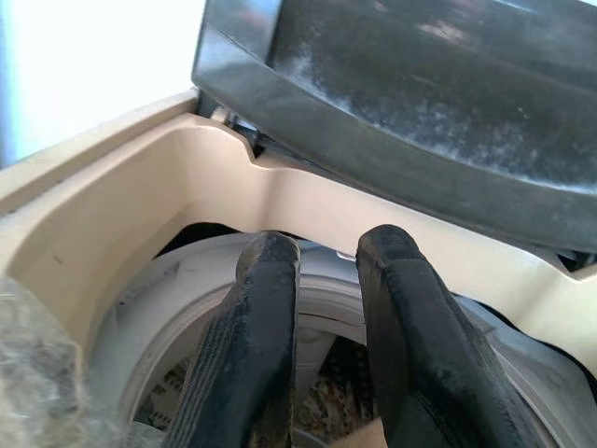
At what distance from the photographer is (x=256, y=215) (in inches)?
13.83

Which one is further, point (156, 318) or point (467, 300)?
point (467, 300)

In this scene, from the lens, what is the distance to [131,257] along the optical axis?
0.278 m

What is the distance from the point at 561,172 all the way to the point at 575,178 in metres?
0.013

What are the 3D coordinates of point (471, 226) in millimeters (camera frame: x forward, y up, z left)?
(328, -8, -147)

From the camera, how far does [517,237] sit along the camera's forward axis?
0.325 meters

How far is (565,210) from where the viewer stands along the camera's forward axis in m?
0.317

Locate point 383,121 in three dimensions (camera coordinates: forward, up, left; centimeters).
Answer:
(32.3, 8.1, -7.0)

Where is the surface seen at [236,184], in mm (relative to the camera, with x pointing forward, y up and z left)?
(334, 29, 57)

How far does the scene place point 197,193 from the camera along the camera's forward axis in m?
0.330

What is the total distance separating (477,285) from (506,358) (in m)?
0.088

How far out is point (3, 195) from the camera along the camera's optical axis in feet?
0.541

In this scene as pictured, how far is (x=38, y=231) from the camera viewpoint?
172 millimetres

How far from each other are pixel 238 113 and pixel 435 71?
0.534 ft

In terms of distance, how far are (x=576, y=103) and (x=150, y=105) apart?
33.8 cm

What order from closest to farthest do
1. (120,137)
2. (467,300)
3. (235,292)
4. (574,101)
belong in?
(235,292), (120,137), (574,101), (467,300)

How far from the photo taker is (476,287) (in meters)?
0.365

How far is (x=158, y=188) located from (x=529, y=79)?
11.75 inches

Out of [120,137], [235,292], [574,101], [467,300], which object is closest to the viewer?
[235,292]

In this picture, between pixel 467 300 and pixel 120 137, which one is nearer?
pixel 120 137

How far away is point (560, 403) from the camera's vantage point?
36.0 cm

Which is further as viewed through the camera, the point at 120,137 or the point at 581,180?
the point at 581,180

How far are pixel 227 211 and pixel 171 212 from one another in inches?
1.95
